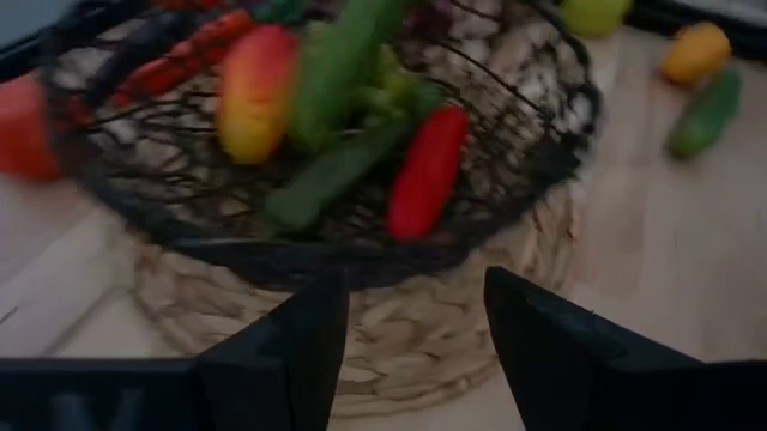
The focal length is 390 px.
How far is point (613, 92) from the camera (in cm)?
44.7
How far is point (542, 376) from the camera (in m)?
0.076
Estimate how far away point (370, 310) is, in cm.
25.8
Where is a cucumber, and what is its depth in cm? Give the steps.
Pixel: (710, 113)
Opposite edges: (691, 103), (725, 126)
Size in pixels = √((725 - 691)² + (126 - 103)²) = 41 px
Real size ≈ 4.1 cm
Depth = focal length · real size / size in pixels = 390 · 4.1 / 41 = 39.0 cm
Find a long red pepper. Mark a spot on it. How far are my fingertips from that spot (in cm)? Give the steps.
Where the fingertips would meet: at (422, 287), depth ≈ 11.0 cm
Long red pepper: at (427, 175), depth ≈ 27.6 cm
Forward = object depth - fingertip depth = 27.6 - 11.0 = 16.6 cm
Right of the fingertips ≈ 1.9 cm
Down from the fingertips ≈ -5.0 cm
Total distance = √(forward² + right² + down²) = √(16.6² + 1.9² + (-5.0)²) = 17.4 cm
